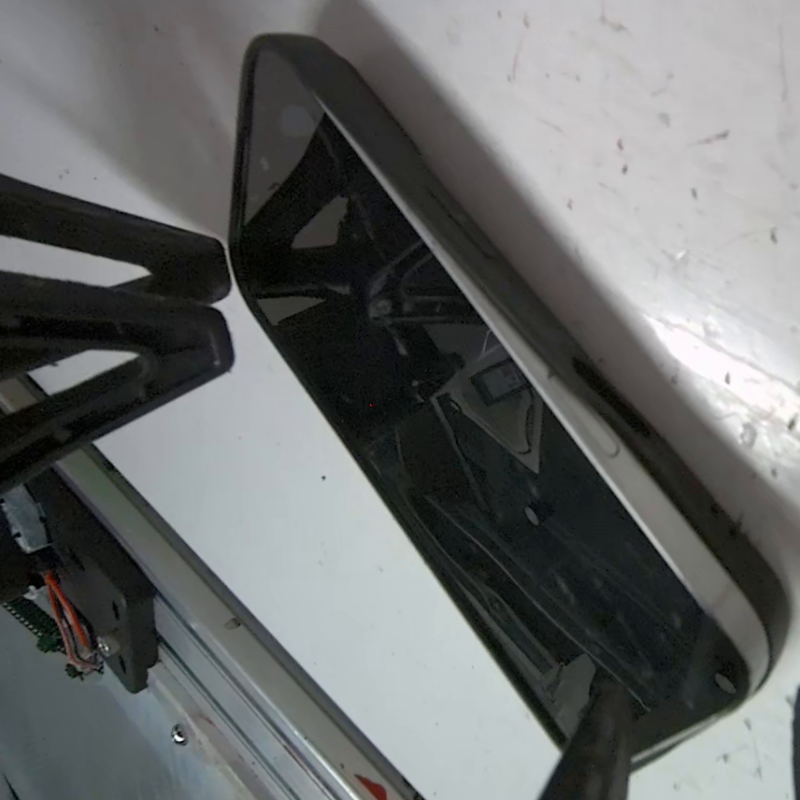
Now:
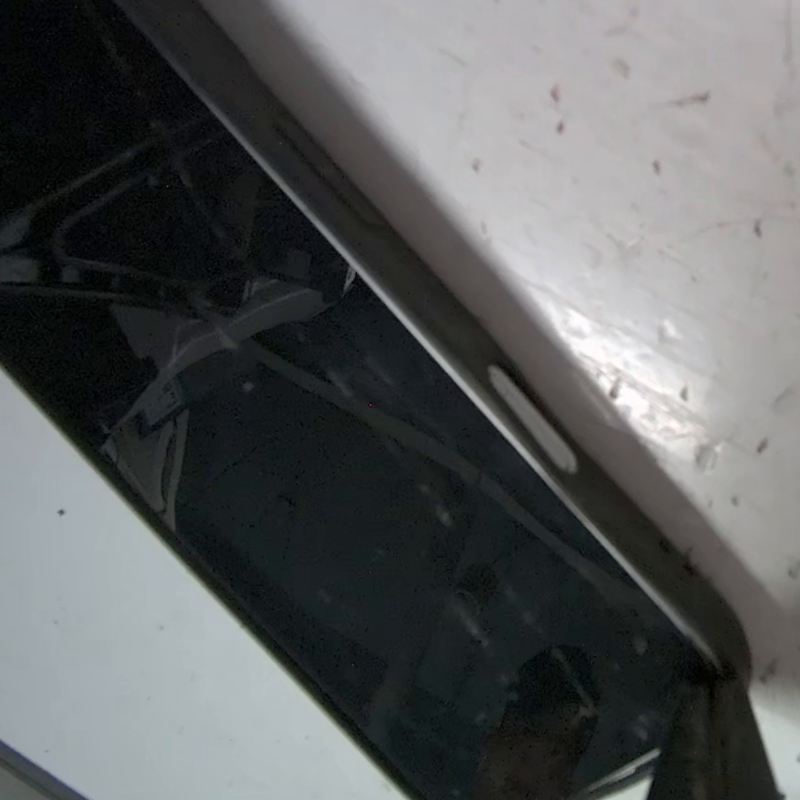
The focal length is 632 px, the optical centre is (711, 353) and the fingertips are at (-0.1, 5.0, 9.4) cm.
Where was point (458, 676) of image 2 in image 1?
[561, 625]
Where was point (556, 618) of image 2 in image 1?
[617, 583]
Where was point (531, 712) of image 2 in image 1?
[612, 666]
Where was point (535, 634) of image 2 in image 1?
[603, 598]
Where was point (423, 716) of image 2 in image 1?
[546, 657]
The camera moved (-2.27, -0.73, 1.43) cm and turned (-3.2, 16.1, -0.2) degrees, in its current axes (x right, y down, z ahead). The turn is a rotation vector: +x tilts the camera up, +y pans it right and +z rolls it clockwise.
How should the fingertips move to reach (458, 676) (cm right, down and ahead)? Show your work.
In image 1: (561, 625)
Lens distortion: small
Corrected for the turn = (561, 625) rotated by (3.2, -16.1, 0.2) degrees = (360, 612)
Parallax in x = 360 - 458 = -98 px
Pixels from centre = 360 - 711 = -351 px
Depth = (focal length * move right - pixels from centre * move ahead) / parallax = (632 * (-2.27) - (-351) * 1.43) / (-98) = (-1434.64 - (-501.93)) / (-98) = -932.71 / (-98) = 9.5 cm
Right of the camera ≈ -3.8 cm
Down from the camera ≈ 4.5 cm
Offset = (right, down, depth) - fingertips = (-3.8, 4.5, 9.5) - (-0.1, 5.0, 9.4) = (-3.7, -0.5, 0.1) cm
Would closing now pinch that exact spot? maybe
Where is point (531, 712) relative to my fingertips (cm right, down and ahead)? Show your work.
In image 1: (612, 666)
Lens distortion: small
Corrected for the turn = (612, 666) rotated by (3.2, -16.1, 0.2) degrees = (421, 648)
Parallax in x = 421 - 531 = -110 px
Pixels from centre = 421 - 711 = -290 px
Depth = (focal length * move right - pixels from centre * move ahead) / parallax = (632 * (-2.27) - (-290) * 1.43) / (-110) = (-1434.64 - (-414.7)) / (-110) = -1019.94 / (-110) = 9.3 cm
Right of the camera ≈ -2.6 cm
Down from the camera ≈ 4.9 cm
Offset = (right, down, depth) - fingertips = (-2.6, 4.9, 9.3) - (-0.1, 5.0, 9.4) = (-2.5, -0.1, -0.1) cm
Would closing now pinch that exact spot? maybe
